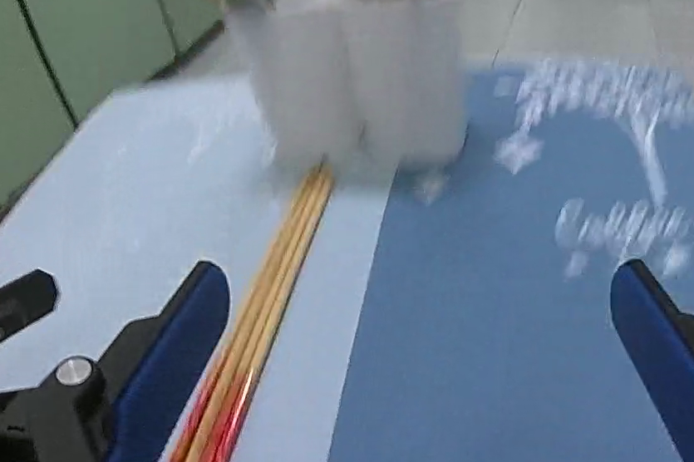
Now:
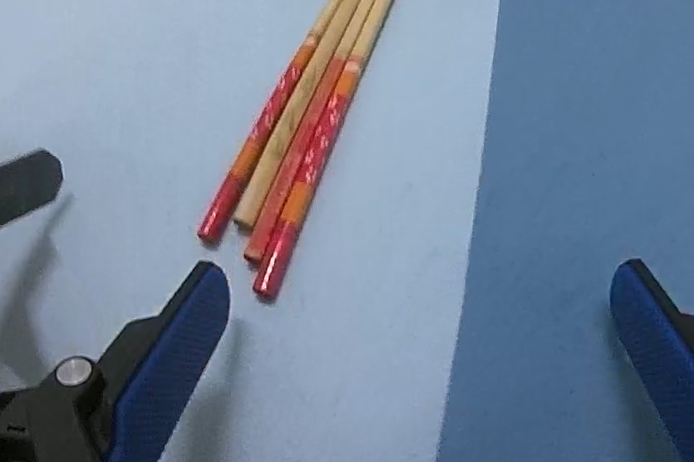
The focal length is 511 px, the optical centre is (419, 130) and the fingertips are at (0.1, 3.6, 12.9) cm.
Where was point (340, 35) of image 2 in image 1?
[240, 355]
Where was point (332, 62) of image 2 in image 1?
[234, 380]
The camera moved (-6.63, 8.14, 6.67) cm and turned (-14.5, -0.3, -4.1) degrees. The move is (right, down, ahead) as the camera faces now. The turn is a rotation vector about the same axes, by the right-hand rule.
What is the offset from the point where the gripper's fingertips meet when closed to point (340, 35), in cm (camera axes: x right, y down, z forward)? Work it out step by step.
Same point in image 1: (240, 355)
Lens distortion: too large to triangulate
Depth by eye ≈ 18.7 cm
Right of the camera ≈ -3.0 cm
Down from the camera ≈ -3.6 cm
Offset = (right, down, depth) - fingertips = (-3.0, -3.6, 18.7) - (0.1, 3.6, 12.9) = (-3.1, -7.2, 5.8) cm
If I closed now, would that point be between the fingertips? no
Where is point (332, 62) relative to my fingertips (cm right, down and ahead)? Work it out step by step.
Same point in image 1: (234, 380)
Lens distortion: too large to triangulate
Depth by eye ≈ 17.7 cm
Right of the camera = (x - centre x) × depth / focal length = (332 - 419) × 17.7 / 511 = -3.0 cm
Down from the camera = (y - centre y) × depth / focal length = (62 - 130) × 17.7 / 511 = -2.4 cm
Offset = (right, down, depth) - fingertips = (-3.0, -2.4, 17.7) - (0.1, 3.6, 12.9) = (-3.1, -6.0, 4.8) cm
If I closed now, would that point be between the fingertips? no
